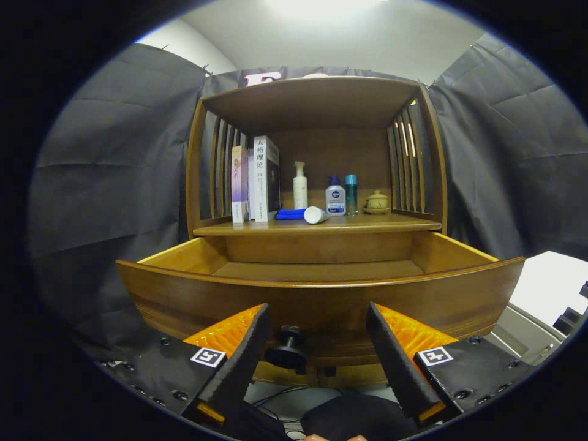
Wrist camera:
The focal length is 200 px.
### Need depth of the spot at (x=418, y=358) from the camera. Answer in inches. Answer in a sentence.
Relative to the camera, the spot at (x=418, y=358) sits at a depth of 2.1 in.

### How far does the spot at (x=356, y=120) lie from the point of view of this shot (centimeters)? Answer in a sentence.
The z-distance from the camera to the spot at (x=356, y=120) is 58.1 cm.

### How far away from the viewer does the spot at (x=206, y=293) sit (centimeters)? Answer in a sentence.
From where the picture was taken, the spot at (x=206, y=293) is about 15.9 cm away.

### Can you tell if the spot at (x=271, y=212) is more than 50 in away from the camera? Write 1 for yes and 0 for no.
0

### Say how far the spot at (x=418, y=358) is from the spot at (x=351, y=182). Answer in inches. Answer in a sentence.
The real-world distance between the spot at (x=418, y=358) and the spot at (x=351, y=182) is approximately 23.0 in.

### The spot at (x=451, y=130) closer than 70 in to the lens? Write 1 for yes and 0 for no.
1

